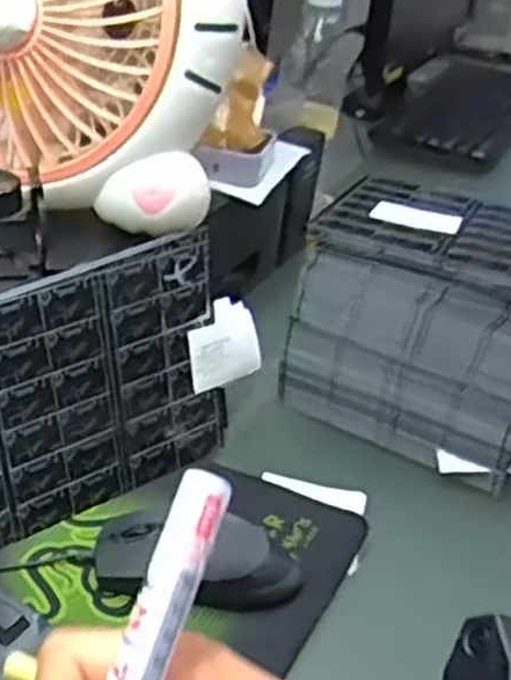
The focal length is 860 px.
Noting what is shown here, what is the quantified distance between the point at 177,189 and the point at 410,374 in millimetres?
201

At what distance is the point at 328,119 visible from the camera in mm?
891

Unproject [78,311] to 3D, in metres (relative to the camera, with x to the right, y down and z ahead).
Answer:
(-0.102, -0.016, 0.489)

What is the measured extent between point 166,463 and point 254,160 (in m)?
0.247

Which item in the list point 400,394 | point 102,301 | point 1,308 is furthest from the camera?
point 400,394

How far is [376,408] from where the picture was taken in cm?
62.6

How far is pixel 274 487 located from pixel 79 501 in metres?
0.130

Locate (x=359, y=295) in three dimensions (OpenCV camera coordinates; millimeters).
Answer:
(66, -26, 602)

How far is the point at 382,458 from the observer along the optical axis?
0.629 m

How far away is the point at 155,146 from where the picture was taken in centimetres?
54.0

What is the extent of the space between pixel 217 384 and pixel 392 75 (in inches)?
31.63

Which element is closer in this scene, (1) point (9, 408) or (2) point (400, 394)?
(1) point (9, 408)

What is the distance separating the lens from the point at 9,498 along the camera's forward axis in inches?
18.75

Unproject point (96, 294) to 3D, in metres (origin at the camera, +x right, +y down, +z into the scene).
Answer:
(-0.093, -0.025, 0.497)

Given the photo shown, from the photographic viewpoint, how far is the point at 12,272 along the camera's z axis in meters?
0.510

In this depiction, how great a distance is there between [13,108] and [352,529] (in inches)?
13.04

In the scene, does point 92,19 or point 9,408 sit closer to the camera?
point 9,408

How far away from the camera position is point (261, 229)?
785 mm

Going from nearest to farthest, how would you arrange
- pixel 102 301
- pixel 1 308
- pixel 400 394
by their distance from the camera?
1. pixel 1 308
2. pixel 102 301
3. pixel 400 394

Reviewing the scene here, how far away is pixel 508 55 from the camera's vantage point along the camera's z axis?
6.116ft

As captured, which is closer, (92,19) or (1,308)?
(1,308)

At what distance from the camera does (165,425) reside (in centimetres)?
55.3

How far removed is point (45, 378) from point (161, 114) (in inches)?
6.82
